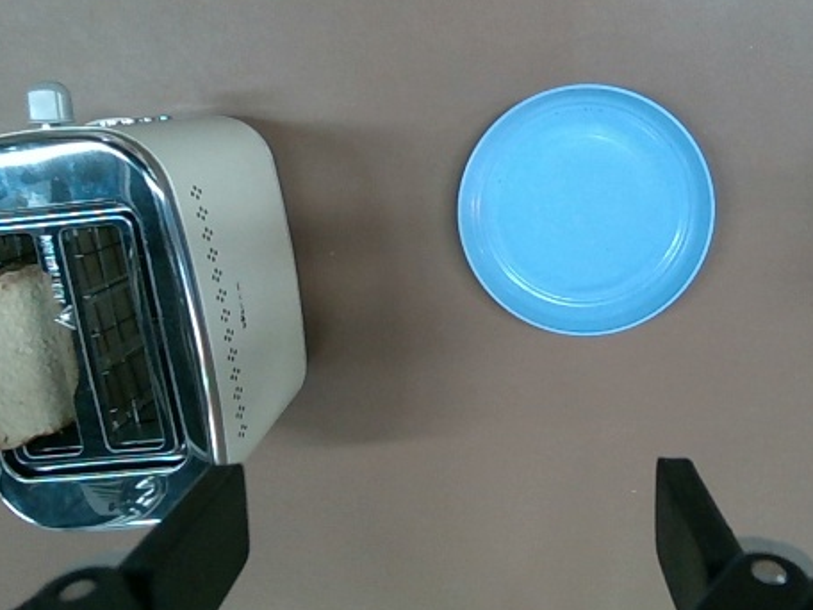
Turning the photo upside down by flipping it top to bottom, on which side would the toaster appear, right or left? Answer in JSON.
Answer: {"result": "left"}
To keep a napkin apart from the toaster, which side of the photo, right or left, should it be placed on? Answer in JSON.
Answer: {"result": "right"}
